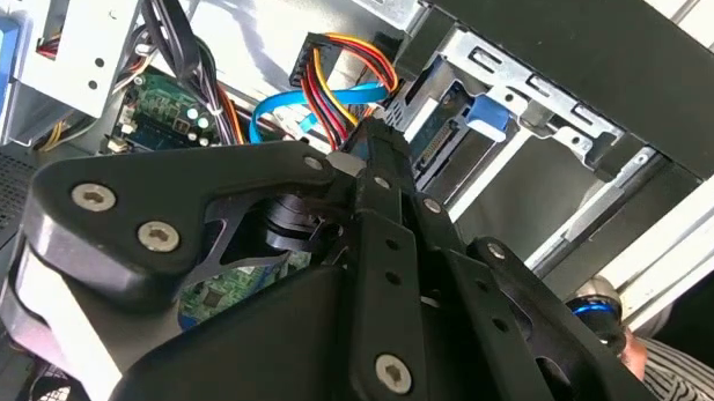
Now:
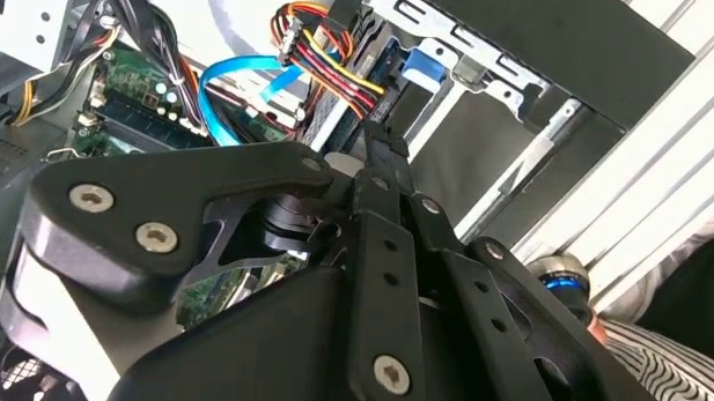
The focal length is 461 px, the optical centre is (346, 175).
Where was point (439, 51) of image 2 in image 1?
[508, 97]
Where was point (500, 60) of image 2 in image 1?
[575, 109]
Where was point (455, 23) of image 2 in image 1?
[531, 72]
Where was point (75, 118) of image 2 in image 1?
[104, 142]
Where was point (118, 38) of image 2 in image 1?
[151, 64]
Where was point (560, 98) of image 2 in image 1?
[634, 146]
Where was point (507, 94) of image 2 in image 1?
[575, 140]
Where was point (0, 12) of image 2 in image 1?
[53, 58]
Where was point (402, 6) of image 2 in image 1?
[477, 55]
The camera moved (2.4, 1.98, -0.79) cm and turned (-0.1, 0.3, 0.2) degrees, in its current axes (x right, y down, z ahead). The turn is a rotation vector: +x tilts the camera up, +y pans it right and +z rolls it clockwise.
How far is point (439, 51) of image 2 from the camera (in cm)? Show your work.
Same point in image 1: (508, 97)
Lens distortion: small
Without the rotation = (508, 97) rotated by (0.1, -0.3, -0.2) degrees = (505, 96)
Disparity in x = 505 − 439 = 66 px
Pixels from centre = 505 − 346 = 159 px
Depth = (focal length × move right − pixels from centre × move ahead) ÷ disparity = (461 × 2.4 − 159 × (-0.79)) ÷ 66 = (1106.4 − (-125.61)) ÷ 66 = 1232.01 ÷ 66 = 18.7 cm
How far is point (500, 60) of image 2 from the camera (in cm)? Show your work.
Same point in image 1: (575, 109)
Lens distortion: small
Without the rotation = (575, 109) rotated by (0.1, -0.3, -0.2) degrees = (572, 108)
Disparity in x = 572 − 500 = 72 px
Pixels from centre = 572 − 346 = 226 px
Depth = (focal length × move right − pixels from centre × move ahead) ÷ disparity = (461 × 2.4 − 226 × (-0.79)) ÷ 72 = (1106.4 − (-178.54)) ÷ 72 = 1284.94 ÷ 72 = 17.8 cm
